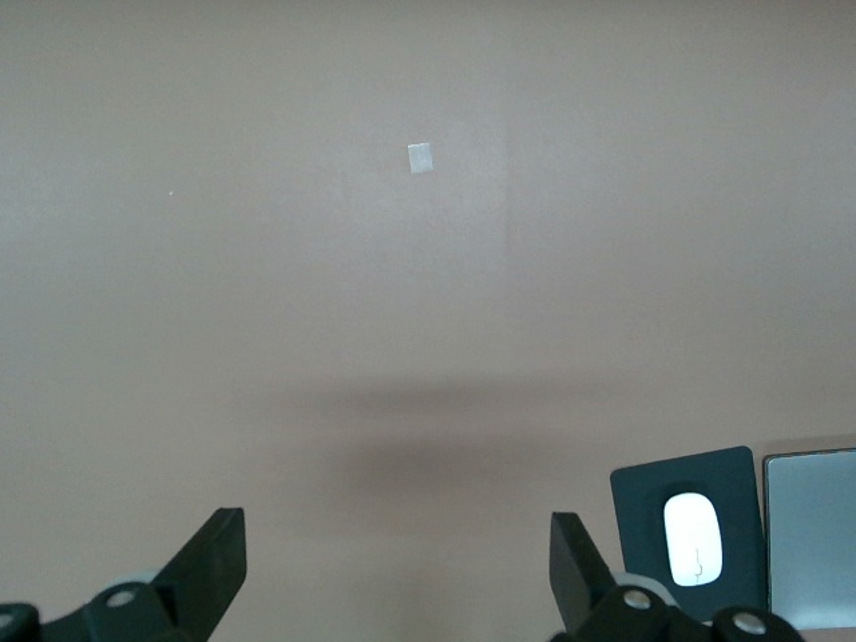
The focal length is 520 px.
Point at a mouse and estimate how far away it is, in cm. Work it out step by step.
Location: (693, 539)
Edges: (687, 492), (699, 585)
Apparent size = √((699 - 687)² + (585 - 492)²) = 94 px
Actual size ≈ 10.5 cm
Depth = focal length × actual size / apparent size = 520 × 10.5 / 94 = 58.1 cm
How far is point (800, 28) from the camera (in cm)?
52.6
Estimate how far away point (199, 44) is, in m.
0.551
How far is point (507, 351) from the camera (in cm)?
57.8
